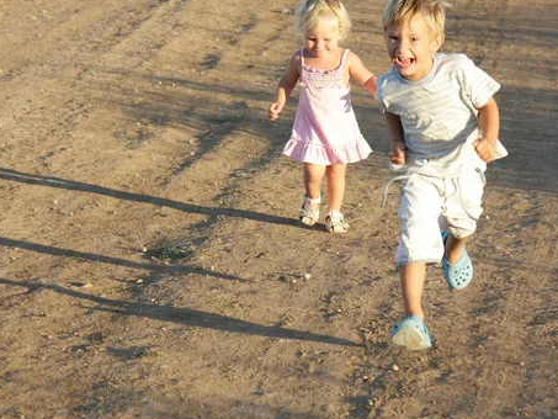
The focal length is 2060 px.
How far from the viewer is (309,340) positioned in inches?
376

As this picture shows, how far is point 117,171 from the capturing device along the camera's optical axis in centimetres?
1446

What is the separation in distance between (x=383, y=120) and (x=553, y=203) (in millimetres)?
3911

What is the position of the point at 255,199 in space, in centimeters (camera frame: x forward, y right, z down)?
(1356, -15, -7)

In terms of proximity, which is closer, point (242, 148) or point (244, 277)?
point (244, 277)

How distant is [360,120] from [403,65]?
810 centimetres

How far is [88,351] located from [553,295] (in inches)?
103

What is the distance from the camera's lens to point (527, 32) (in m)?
23.1

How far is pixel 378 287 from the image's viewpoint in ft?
35.4

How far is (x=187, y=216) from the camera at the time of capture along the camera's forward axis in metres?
13.0

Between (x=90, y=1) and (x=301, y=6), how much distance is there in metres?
13.1

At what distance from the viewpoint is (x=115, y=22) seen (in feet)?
74.8

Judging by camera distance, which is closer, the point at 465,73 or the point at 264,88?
the point at 465,73

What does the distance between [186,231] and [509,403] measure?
442cm

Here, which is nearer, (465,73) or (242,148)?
(465,73)

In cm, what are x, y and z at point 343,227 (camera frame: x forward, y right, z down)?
(1253, 39, 11)

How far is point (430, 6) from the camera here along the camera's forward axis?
895cm

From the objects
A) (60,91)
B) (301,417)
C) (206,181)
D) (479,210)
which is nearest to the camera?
(301,417)

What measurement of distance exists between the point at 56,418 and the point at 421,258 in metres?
1.78

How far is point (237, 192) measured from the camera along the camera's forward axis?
45.2ft

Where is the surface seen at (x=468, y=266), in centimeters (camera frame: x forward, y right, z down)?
(1023, 94, 28)

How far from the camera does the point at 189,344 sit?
9462mm

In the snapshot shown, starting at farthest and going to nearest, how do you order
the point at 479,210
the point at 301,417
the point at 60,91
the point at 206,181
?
the point at 60,91, the point at 206,181, the point at 479,210, the point at 301,417
